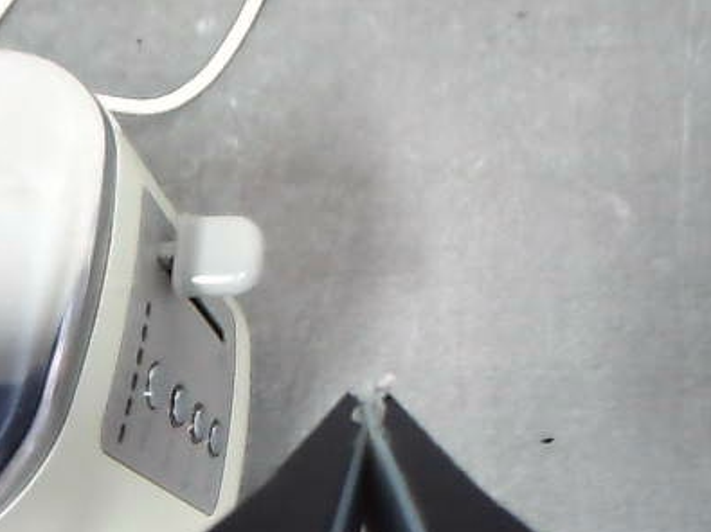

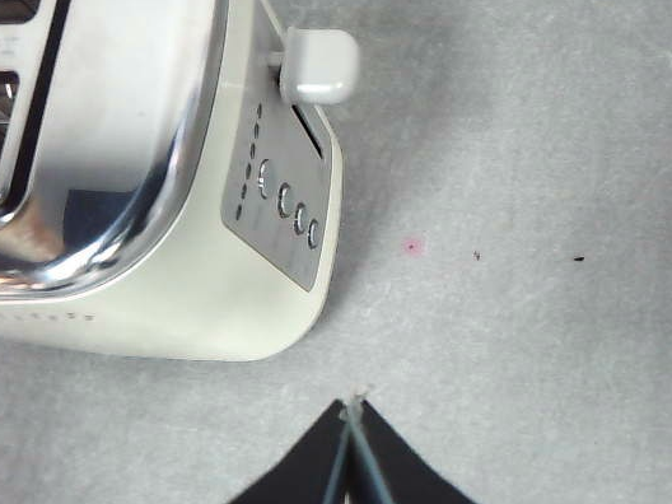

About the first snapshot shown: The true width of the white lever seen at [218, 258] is 2.9 centimeters.
